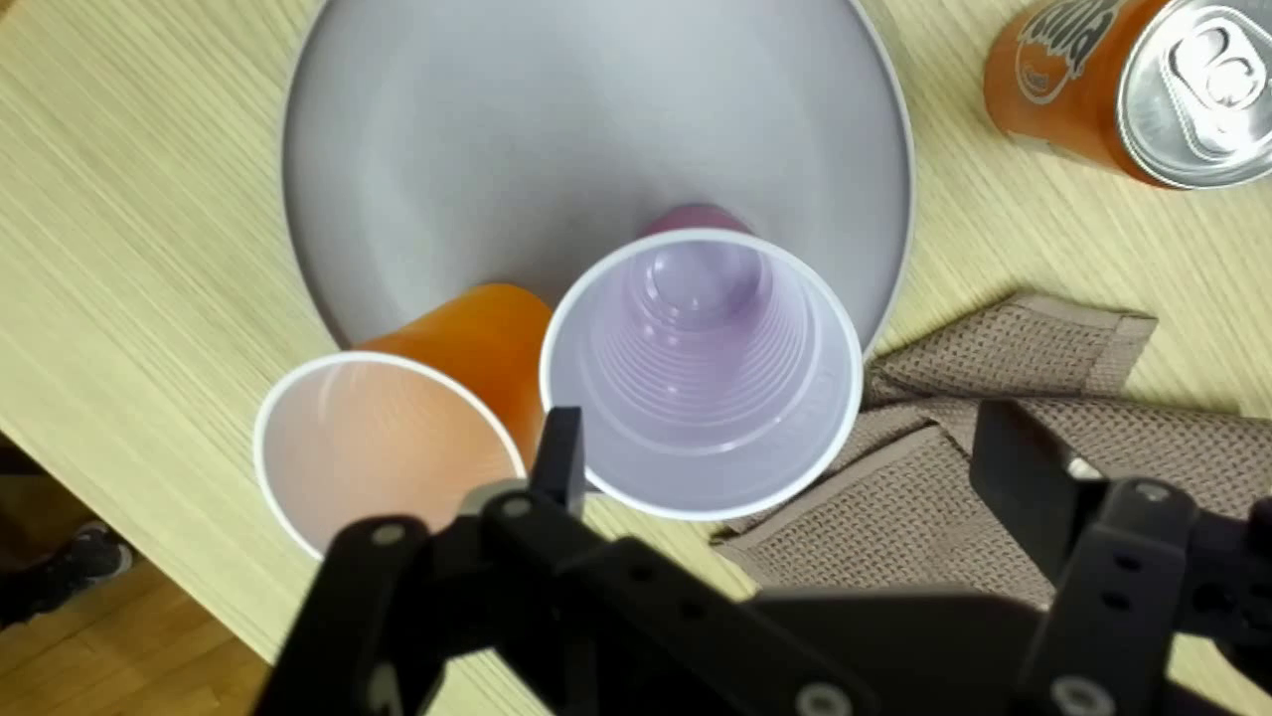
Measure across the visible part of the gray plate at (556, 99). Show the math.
True size ≈ 26.3 cm
Edges: (281, 172), (912, 174)
Size in the image = sqrt((912 - 281)^2 + (174 - 172)^2) = 631 px
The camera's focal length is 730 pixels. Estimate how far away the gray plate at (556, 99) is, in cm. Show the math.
Distance from the camera = focal length * true size / size in the image = 730 * 26.3 / 631 = 30.4 cm
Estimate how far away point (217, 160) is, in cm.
32.2
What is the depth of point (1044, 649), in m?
0.075
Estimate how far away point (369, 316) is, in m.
0.337
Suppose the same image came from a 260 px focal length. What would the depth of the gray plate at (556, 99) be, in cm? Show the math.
Distance from the camera = focal length * true size / size in the image = 260 * 26.3 / 631 = 10.8 cm
